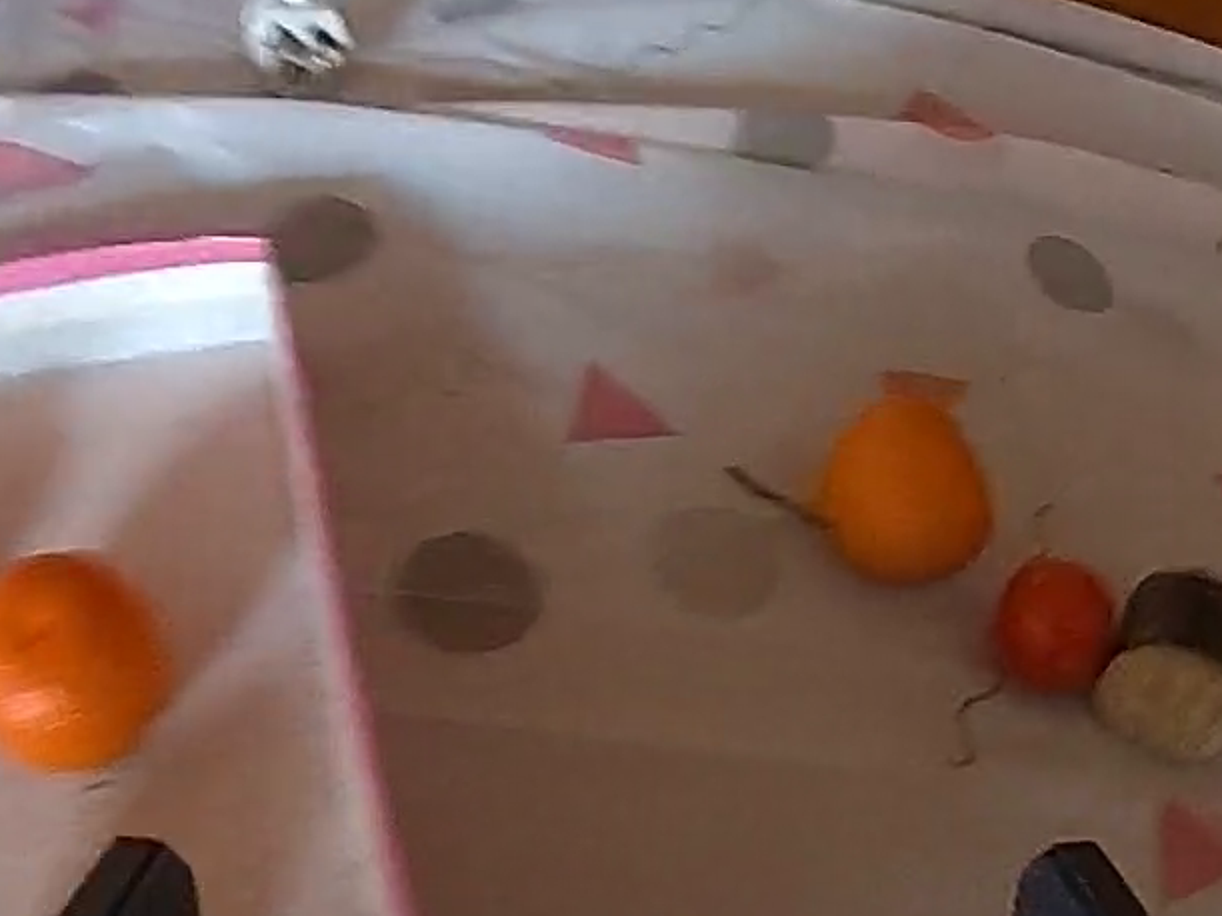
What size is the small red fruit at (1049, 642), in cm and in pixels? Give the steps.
Physical size ≈ 2.9 cm
Opposite edges: (1040, 690), (1066, 558)
Size in pixels = √((1066 − 1040)² + (690 − 558)²) = 135 px
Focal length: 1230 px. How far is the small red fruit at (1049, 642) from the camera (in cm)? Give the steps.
Distance = focal length × physical size / size in pixels = 1230 × 2.9 / 135 = 26.4 cm
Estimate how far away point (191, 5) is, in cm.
39.3
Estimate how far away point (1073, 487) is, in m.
0.30
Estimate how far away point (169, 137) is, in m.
0.32
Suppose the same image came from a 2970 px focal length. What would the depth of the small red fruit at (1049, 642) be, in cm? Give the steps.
Distance = focal length × physical size / size in pixels = 2970 × 2.9 / 135 = 63.8 cm
